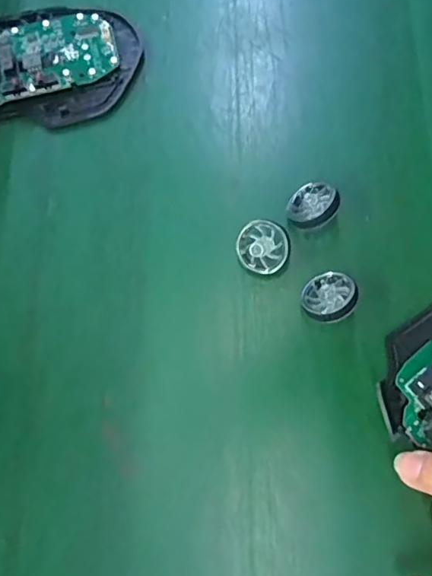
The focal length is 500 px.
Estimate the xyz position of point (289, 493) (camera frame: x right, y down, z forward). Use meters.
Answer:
(0.033, 0.091, 0.227)

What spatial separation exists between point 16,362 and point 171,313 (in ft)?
0.25

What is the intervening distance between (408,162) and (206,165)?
10.7cm

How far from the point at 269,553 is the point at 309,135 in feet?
0.66

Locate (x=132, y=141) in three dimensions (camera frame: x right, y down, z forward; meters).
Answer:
(-0.044, -0.079, 0.268)

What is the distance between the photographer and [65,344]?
0.25 metres

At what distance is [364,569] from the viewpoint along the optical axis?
0.705 ft

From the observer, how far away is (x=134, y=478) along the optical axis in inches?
9.14

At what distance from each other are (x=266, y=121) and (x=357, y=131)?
1.96 inches

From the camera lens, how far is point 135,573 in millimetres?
226

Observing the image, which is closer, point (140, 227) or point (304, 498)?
point (304, 498)

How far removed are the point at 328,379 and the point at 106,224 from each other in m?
0.14

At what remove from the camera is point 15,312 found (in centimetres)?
25.4

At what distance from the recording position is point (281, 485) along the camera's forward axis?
0.747ft

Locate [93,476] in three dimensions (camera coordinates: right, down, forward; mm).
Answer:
(-54, 84, 234)

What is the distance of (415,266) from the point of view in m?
0.24

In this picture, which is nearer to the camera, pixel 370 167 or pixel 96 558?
pixel 96 558

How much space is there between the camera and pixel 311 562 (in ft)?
0.72

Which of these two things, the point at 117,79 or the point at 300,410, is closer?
the point at 300,410

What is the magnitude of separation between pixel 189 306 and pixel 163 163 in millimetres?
78

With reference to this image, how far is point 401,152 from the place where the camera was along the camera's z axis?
0.836 feet
